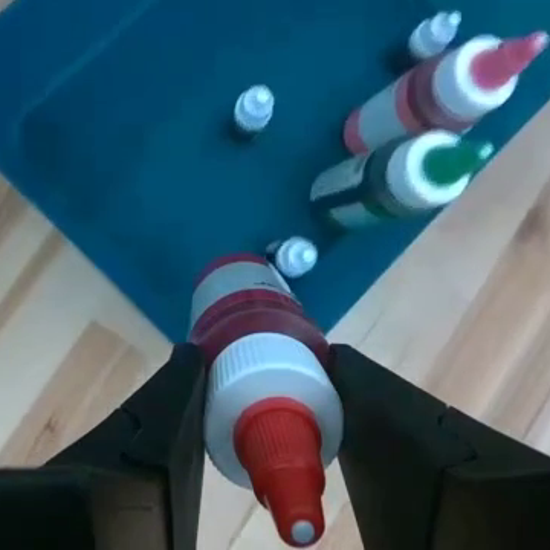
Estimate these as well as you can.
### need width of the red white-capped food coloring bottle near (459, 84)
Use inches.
1.3 in.

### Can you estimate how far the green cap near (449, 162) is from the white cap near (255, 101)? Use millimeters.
93 mm.

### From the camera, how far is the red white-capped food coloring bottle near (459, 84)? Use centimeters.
18.9 cm.

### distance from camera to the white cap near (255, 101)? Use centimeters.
23.0 cm.

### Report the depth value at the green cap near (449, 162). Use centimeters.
17.9 cm.

